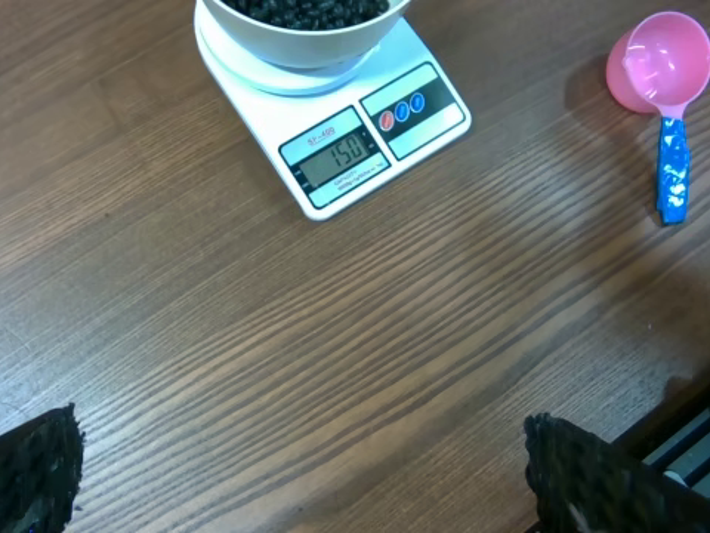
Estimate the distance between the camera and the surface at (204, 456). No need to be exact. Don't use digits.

thirty-two centimetres

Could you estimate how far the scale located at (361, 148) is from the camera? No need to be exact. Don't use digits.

thirty-six centimetres

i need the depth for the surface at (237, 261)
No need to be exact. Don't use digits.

thirty-four centimetres

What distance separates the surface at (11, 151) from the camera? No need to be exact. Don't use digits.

thirty-four centimetres

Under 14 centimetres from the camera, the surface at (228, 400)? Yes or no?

no

